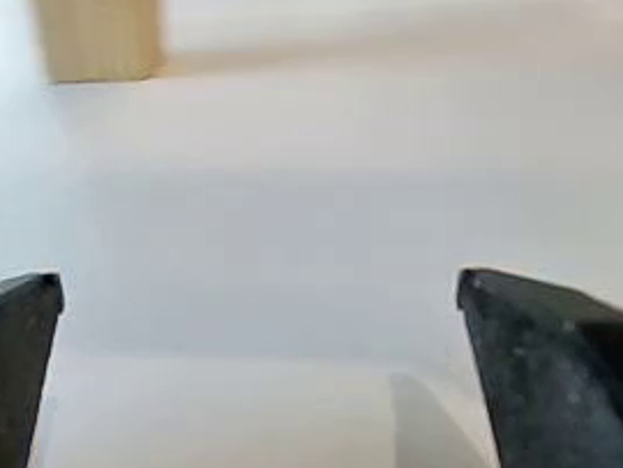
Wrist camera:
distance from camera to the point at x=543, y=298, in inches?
Approximately 3.4 in.
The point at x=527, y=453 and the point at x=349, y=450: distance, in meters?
Approximately 0.028 m.
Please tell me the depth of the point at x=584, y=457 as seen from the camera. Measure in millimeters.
Approximately 67 mm.
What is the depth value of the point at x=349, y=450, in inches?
Approximately 3.9 in.
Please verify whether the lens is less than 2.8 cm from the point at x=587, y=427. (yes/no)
No.
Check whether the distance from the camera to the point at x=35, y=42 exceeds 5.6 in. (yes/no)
Yes.
